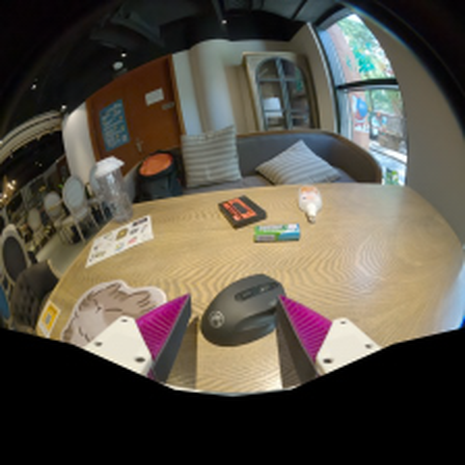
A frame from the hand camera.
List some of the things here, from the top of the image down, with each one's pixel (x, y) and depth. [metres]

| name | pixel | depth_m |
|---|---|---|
| striped pillow | [210, 158] | 1.264 |
| gray sofa | [353, 162] | 1.008 |
| striped pillow | [297, 165] | 1.099 |
| black backpack | [167, 183] | 1.194 |
| white plastic bottle | [310, 200] | 0.401 |
| black orange cassette tape | [243, 210] | 0.422 |
| sticker sheet | [138, 231] | 0.461 |
| green blue small box | [272, 233] | 0.330 |
| black computer mouse | [243, 312] | 0.187 |

